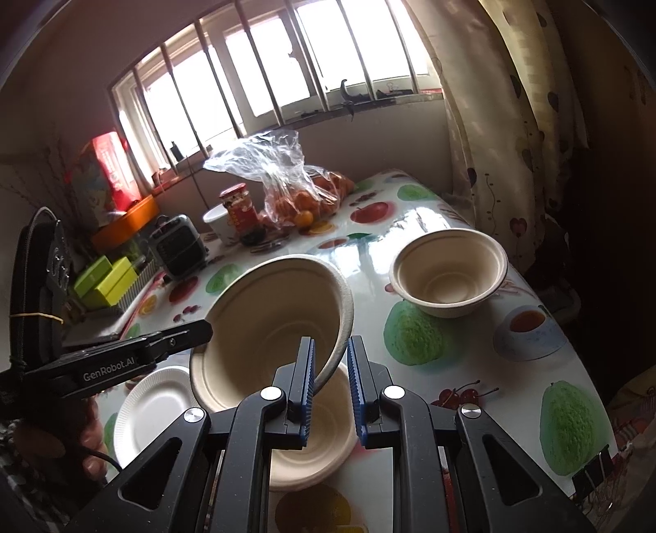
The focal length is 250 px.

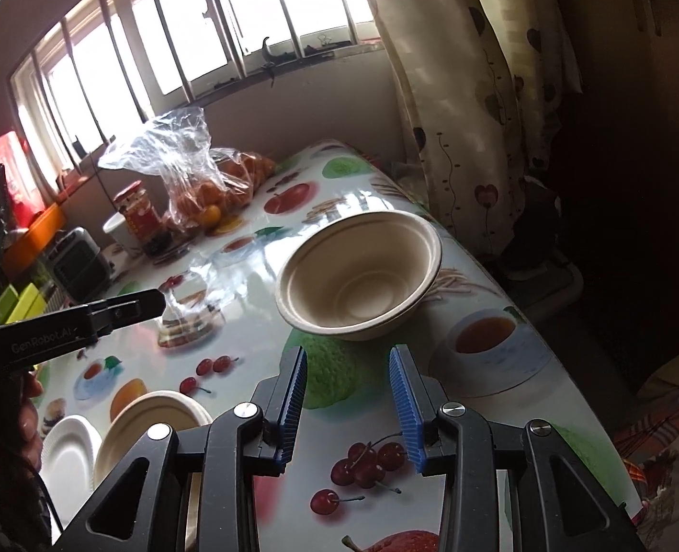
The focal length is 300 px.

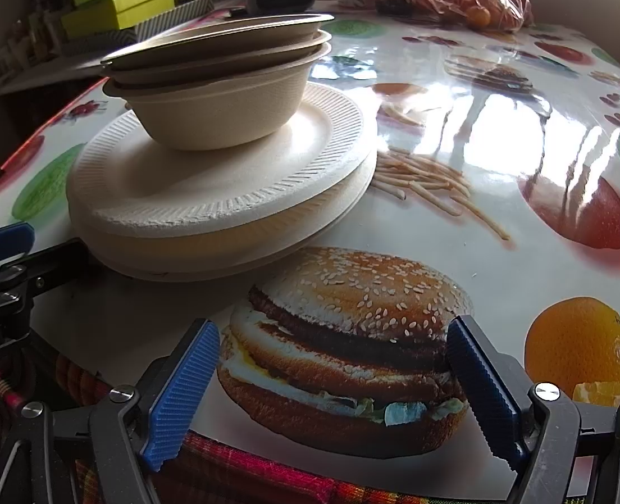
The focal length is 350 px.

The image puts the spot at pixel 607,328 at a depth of 10.7 cm.
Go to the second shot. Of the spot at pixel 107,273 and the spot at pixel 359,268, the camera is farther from the spot at pixel 107,273.
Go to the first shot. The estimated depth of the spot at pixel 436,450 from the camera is 5.1 cm.
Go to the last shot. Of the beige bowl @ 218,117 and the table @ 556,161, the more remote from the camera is the table.
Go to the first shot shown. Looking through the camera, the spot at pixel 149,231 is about 72.4 cm away.
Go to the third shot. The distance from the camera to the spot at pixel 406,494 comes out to 8.6 cm.
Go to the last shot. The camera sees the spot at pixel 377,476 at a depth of 9.1 cm.
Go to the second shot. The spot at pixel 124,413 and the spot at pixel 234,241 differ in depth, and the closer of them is the spot at pixel 124,413.
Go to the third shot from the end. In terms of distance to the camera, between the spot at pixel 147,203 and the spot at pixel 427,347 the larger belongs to the spot at pixel 147,203.
